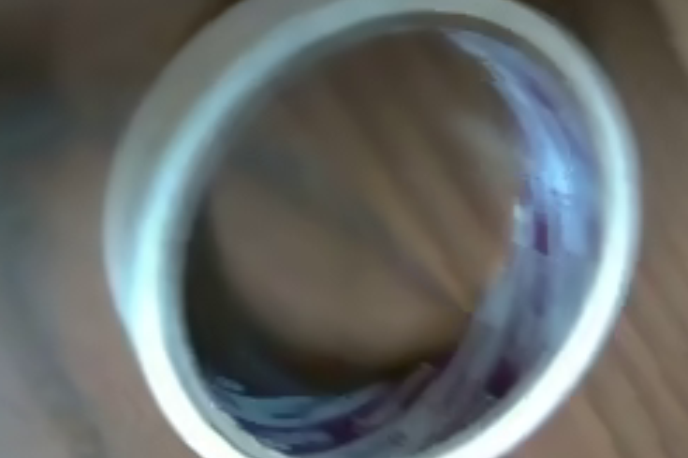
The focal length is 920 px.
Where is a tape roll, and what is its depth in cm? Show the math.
Location: (366, 448)
Edges: (133, 350), (618, 107)
Span in pixels = √((618 − 133)² + (350 − 107)²) = 542 px
Real span ≈ 8.9 cm
Distance = focal length × real span ÷ span in pixels = 920 × 8.9 ÷ 542 = 15.1 cm
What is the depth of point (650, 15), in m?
0.18
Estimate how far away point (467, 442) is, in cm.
16.4
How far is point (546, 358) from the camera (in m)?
0.17
